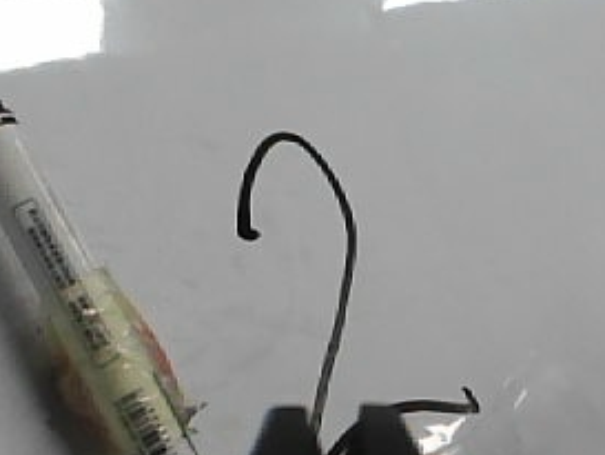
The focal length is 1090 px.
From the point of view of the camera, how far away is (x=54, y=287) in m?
0.265

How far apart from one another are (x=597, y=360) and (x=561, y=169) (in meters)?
0.074

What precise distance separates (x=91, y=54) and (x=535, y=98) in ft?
0.595

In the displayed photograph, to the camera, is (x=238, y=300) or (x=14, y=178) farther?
(x=238, y=300)

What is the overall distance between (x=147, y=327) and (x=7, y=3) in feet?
0.339

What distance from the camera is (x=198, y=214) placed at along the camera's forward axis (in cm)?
31.7

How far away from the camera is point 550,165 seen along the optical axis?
40.8 centimetres

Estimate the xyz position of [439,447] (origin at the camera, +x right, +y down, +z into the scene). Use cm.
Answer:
(4.1, 6.6, 33.0)

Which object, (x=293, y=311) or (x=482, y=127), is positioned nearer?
(x=293, y=311)

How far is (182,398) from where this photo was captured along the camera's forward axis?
28.4cm

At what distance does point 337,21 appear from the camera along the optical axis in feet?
1.239

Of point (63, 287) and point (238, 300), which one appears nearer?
point (63, 287)

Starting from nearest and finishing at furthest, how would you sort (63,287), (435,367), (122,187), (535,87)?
1. (63,287)
2. (122,187)
3. (435,367)
4. (535,87)

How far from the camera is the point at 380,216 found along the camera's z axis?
0.352 metres

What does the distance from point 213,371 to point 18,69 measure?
0.099 metres

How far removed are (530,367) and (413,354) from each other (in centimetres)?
4.8

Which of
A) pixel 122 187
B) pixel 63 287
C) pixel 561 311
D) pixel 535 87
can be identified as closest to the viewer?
pixel 63 287

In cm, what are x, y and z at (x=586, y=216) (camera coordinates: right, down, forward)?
(10.6, -0.4, 40.6)

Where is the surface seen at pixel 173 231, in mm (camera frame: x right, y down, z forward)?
(-36, 1, 311)

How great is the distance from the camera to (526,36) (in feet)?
1.418

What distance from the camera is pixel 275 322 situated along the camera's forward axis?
0.317 meters

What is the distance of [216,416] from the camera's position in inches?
11.64
